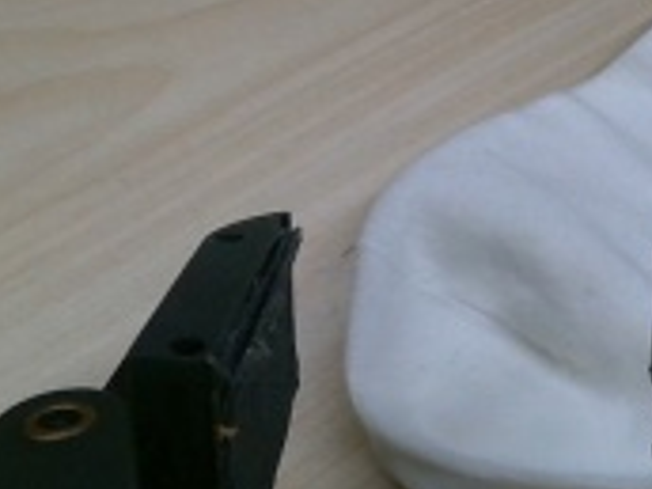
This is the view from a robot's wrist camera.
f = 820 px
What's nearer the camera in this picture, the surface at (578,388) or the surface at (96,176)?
The surface at (578,388)
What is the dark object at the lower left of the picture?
Part of the black gripper.
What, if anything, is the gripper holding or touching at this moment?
Nothing visible.
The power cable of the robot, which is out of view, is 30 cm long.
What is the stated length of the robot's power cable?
30 cm.
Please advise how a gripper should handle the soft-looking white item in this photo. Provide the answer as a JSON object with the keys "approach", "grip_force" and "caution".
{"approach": "Position the open jaws around a raised edge or fold of the material", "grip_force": "gentle but firm", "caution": "Avoid scraping the table surface or snagging the material"}
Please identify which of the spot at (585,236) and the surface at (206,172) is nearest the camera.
The spot at (585,236)
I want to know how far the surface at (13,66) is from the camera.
~17.8 centimetres
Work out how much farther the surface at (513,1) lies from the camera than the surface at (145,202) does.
~4.7 centimetres
